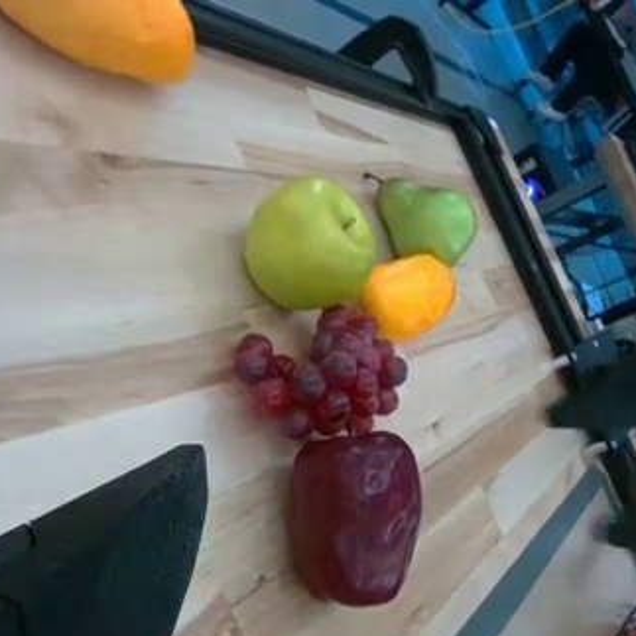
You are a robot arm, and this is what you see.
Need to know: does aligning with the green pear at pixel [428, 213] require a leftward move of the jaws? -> no
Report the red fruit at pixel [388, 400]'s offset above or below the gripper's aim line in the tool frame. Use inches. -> down 4 inches
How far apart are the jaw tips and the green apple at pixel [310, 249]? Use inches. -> around 10 inches
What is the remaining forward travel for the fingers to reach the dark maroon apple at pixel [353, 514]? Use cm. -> around 16 centimetres
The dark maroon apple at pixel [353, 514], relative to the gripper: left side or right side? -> left
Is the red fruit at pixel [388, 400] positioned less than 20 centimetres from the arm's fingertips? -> no
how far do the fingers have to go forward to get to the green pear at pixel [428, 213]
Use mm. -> around 418 millimetres
